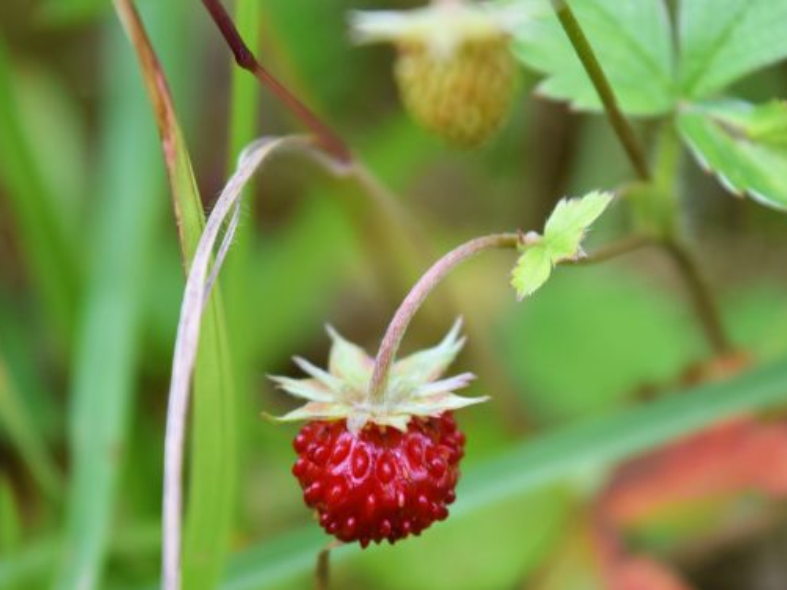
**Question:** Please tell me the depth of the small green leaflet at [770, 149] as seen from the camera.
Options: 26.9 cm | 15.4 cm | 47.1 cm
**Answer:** 15.4 cm

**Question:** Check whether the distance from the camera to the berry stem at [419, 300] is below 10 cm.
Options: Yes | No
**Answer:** No

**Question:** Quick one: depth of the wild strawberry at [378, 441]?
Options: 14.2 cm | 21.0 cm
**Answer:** 14.2 cm

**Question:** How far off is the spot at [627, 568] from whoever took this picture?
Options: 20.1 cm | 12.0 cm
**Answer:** 20.1 cm

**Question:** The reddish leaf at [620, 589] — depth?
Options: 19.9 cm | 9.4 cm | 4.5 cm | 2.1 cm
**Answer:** 19.9 cm

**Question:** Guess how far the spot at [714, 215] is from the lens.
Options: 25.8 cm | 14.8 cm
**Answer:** 25.8 cm

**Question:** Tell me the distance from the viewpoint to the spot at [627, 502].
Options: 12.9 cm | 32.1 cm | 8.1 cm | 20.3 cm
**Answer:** 20.3 cm

